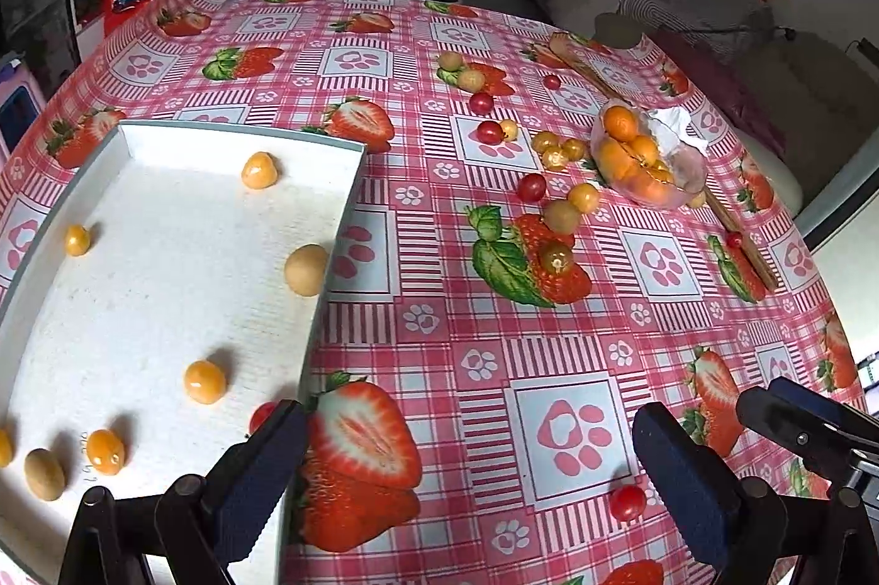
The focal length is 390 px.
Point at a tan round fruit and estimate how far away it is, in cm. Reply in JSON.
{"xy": [306, 266], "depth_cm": 18.1}
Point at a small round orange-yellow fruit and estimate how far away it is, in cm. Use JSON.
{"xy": [205, 382], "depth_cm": 14.2}
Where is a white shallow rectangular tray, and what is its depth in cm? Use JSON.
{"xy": [212, 254], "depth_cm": 19.0}
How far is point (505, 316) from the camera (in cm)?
23.0
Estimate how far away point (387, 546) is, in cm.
14.8
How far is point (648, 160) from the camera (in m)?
0.346
